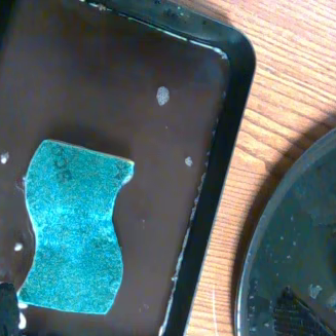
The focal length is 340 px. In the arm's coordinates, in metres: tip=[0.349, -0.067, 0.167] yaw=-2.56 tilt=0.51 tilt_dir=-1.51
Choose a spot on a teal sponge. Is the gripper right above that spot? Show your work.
Teal sponge: pixel (74, 226)
Spot straight below the gripper: (87, 225)
Error right in the image: about -0.010 m
Error up in the image: about -0.001 m
Image right, in the arm's axes = (cos(yaw), sin(yaw)) = (cos(-2.56), sin(-2.56)) = (-0.836, -0.549)
Image up, in the arm's axes = (-sin(yaw), cos(yaw)) = (0.549, -0.836)
Move = error right * image right + error up * image up = -0.010 * (-0.836, -0.549) + (-0.001) * (0.549, -0.836) = (0.008, 0.006) m
New position = tip + move = (0.349, -0.067) + (0.008, 0.006) = (0.357, -0.061) m
Length of the move = sqrt(0.008^2 + 0.006^2) = 0.010 m
Lined up (within 0.02 m)? 0.010 < 0.02, so yes
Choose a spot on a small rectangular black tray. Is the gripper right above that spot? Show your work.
Small rectangular black tray: pixel (125, 62)
Spot straight below the gripper: (87, 225)
Error right in the image: about 0.029 m
Error up in the image: about 0.128 m
Image right, in the arm's axes = (cos(yaw), sin(yaw)) = (cos(-2.56), sin(-2.56)) = (-0.836, -0.549)
Image up, in the arm's axes = (-sin(yaw), cos(yaw)) = (0.549, -0.836)
Move = error right * image right + error up * image up = 0.029 * (-0.836, -0.549) + 0.128 * (0.549, -0.836) = (0.046, -0.123) m
New position = tip + move = (0.349, -0.067) + (0.046, -0.123) = (0.395, -0.190) m
Length of the move = sqrt(0.046^2 + (-0.123)^2) = 0.131 m
Lined up (within 0.02 m)? 0.131 >= 0.02, so no
